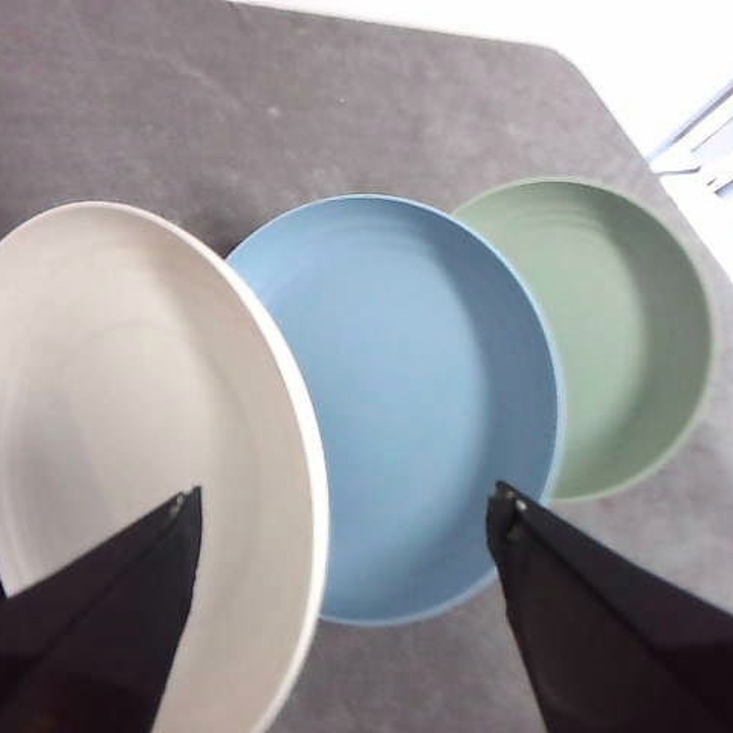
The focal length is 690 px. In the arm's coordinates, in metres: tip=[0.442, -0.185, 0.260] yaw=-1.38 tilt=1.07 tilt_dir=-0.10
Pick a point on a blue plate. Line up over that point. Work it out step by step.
Blue plate: at (416, 335)
Going straight down, the gripper lands at: (92, 725)
Error right in the image ~ 0.094 m
Error up in the image ~ 0.156 m
Image right, in the arm's axes = (cos(yaw), sin(yaw)) = (cos(-1.38), sin(-1.38)) = (0.190, -0.982)
Image up, in the arm's axes = (-sin(yaw), cos(yaw)) = (0.982, 0.190)
Move = error right * image right + error up * image up = 0.094 * (0.190, -0.982) + 0.156 * (0.982, 0.190) = (0.171, -0.063) m
New position = tip + move = (0.442, -0.185) + (0.171, -0.063) = (0.613, -0.248) m
Distance to move = sqrt(0.171**2 + (-0.063)**2) = 0.182 m
Lined up before the move (within 0.02 m)? 0.182 >= 0.02, so no
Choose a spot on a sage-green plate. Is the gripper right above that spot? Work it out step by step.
Sage-green plate: at (619, 290)
Going straight down, the gripper lands at: (92, 725)
Error right in the image ~ 0.233 m
Error up in the image ~ 0.230 m
Image right, in the arm's axes = (cos(yaw), sin(yaw)) = (cos(-1.38), sin(-1.38)) = (0.190, -0.982)
Image up, in the arm's axes = (-sin(yaw), cos(yaw)) = (0.982, 0.190)
Move = error right * image right + error up * image up = 0.233 * (0.190, -0.982) + 0.230 * (0.982, 0.190) = (0.270, -0.185) m
New position = tip + move = (0.442, -0.185) + (0.270, -0.185) = (0.712, -0.370) m
Distance to move = sqrt(0.270**2 + (-0.185)**2) = 0.327 m
Lined up (within 0.02 m)? 0.327 >= 0.02, so no
